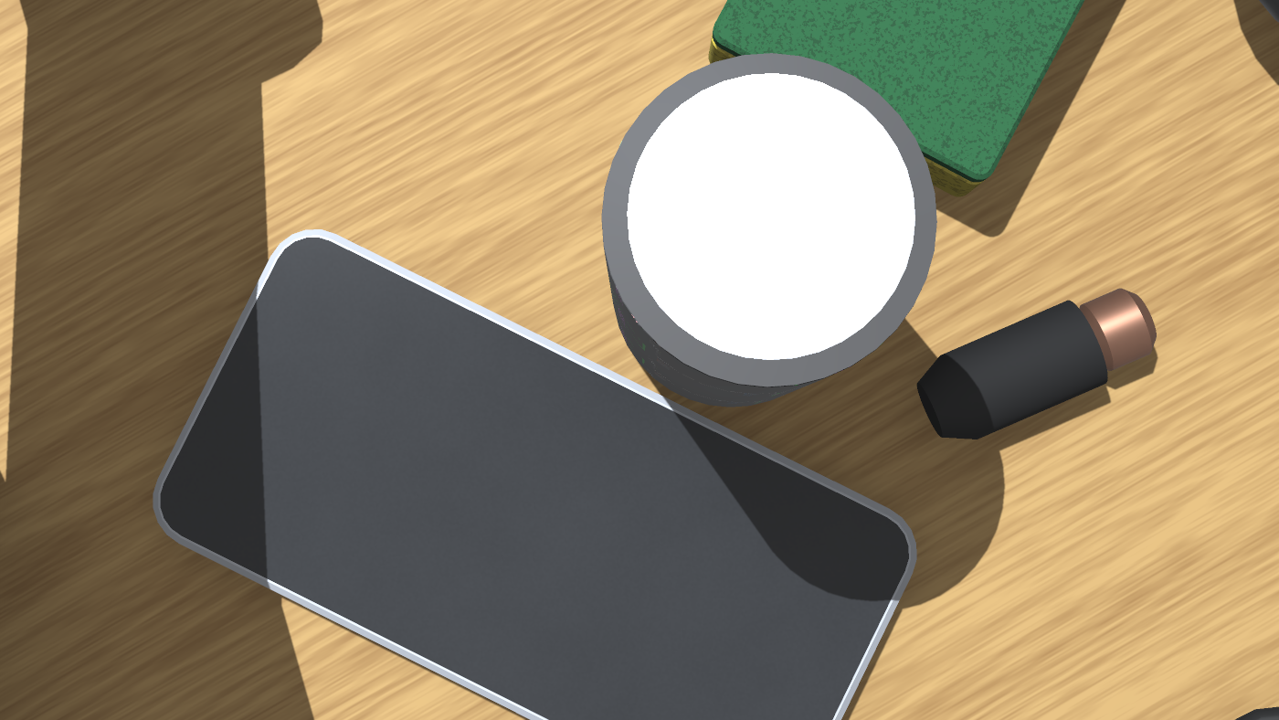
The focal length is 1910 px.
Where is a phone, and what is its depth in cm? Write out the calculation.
Position in the image: (521, 508)
Edge pixels: (213, 367), (856, 686)
Size in pixels = √((856 - 213)² + (686 - 367)²) = 718 px
Real size ≈ 15.8 cm
Depth = focal length · real size / size in pixels = 1910 · 15.8 / 718 = 42.0 cm
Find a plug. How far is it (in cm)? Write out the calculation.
Position in the image: (1034, 364)
Edge pixels: (925, 411), (1150, 314)
Size in pixels = √((1150 - 925)² + (411 - 314)²) = 245 px
Real size ≈ 5.3 cm
Depth = focal length · real size / size in pixels = 1910 · 5.3 / 245 = 41.3 cm
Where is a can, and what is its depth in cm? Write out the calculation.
Position in the image: (765, 227)
Edge pixels: (726, 60), (808, 385)
Size in pixels = √((808 - 726)² + (385 - 60)²) = 335 px
Real size ≈ 5.3 cm
Depth = focal length · real size / size in pixels = 1910 · 5.3 / 335 = 30.2 cm
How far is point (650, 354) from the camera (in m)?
0.35
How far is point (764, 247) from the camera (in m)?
0.30
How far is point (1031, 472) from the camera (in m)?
0.43
